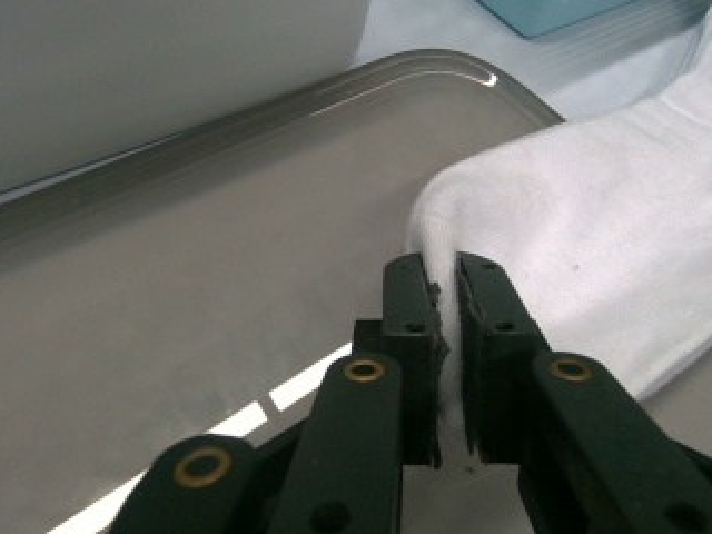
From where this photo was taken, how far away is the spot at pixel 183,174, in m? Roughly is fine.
0.14
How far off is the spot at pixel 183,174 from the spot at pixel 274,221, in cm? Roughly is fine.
3
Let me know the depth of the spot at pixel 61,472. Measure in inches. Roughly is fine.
4
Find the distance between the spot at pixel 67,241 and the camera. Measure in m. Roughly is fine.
0.13
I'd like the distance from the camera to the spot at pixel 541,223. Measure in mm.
127
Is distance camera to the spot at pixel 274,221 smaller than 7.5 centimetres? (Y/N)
N.
